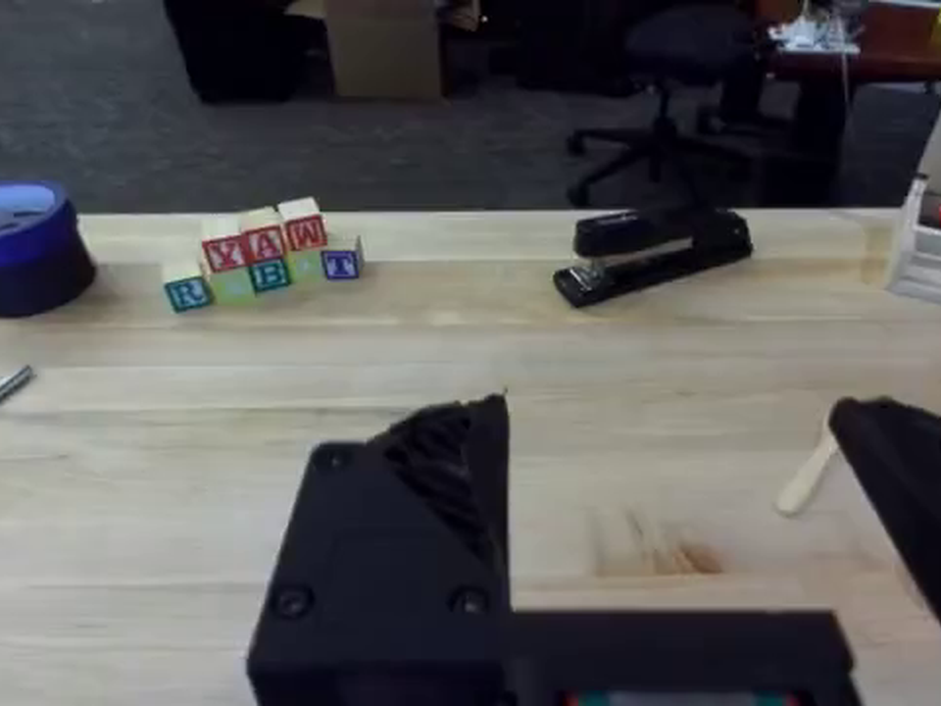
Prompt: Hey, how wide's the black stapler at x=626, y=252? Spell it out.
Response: sixty-three millimetres

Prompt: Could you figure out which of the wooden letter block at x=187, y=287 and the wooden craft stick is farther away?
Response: the wooden letter block

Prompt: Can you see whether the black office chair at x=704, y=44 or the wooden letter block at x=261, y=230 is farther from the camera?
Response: the black office chair

